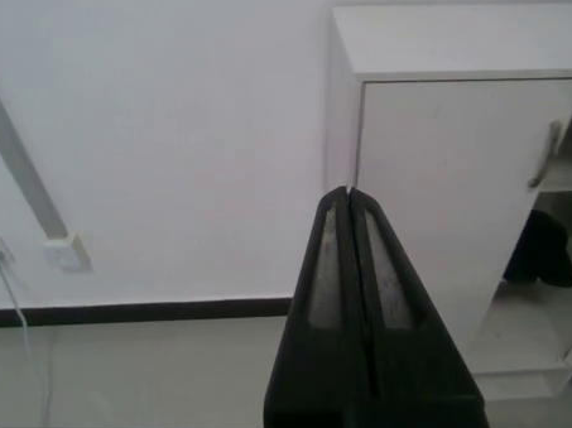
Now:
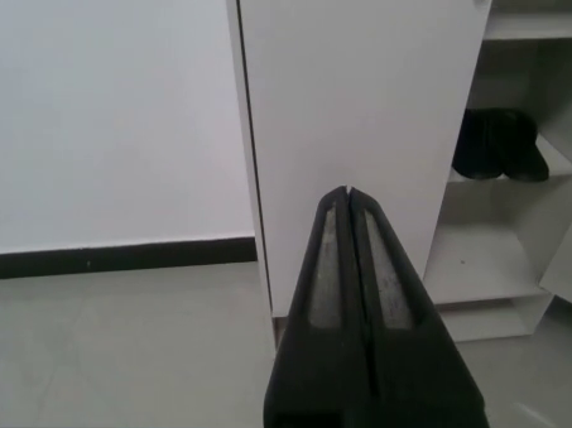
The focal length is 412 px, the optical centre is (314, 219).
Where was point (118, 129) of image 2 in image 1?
[218, 218]
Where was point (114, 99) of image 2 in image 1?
[219, 197]
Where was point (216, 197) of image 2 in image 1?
[290, 267]
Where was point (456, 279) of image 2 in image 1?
[495, 351]
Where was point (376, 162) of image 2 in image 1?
[446, 286]
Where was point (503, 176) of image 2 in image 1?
[538, 279]
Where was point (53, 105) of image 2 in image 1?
[170, 201]
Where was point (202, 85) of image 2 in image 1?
[292, 188]
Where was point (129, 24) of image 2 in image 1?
[241, 147]
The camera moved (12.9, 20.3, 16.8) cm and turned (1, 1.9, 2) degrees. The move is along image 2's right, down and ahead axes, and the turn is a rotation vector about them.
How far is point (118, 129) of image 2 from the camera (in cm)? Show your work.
Match in image 1: (218, 218)
Lens distortion: small
Without the rotation = (218, 218) rotated by (-1, -1.9, -2) degrees = (204, 229)
Parallax in y = 229 − 129 = 100 px
Pixels from centre = 229 − 219 = 10 px
Depth = (focal length × move down − pixels from centre × move ahead) ÷ parallax = (412 × 20.3 − 10 × 16.8) ÷ 100 = (8363.6 − 168) ÷ 100 = 8195.6 ÷ 100 = 82.0 cm
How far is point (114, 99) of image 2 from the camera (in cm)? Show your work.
Match in image 1: (219, 197)
Lens distortion: small
Without the rotation = (219, 197) rotated by (-1, -1.9, -2) degrees = (204, 208)
Parallax in y = 208 − 99 = 109 px
Pixels from centre = 208 − 219 = -11 px
Depth = (focal length × move down − pixels from centre × move ahead) ÷ parallax = (412 × 20.3 − (-11) × 16.8) ÷ 109 = (8363.6 − (-184.8)) ÷ 109 = 8548.4 ÷ 109 = 78.4 cm
